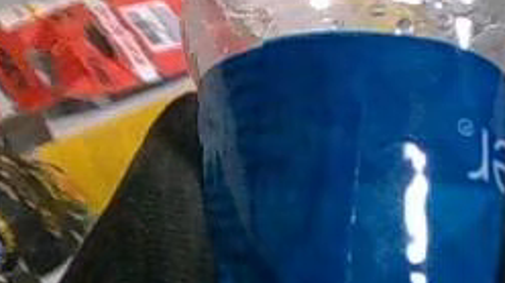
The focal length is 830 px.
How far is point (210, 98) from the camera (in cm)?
7.5
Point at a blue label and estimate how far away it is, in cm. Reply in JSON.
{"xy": [357, 145], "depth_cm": 6.4}
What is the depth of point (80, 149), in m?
0.275
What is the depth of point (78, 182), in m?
0.275
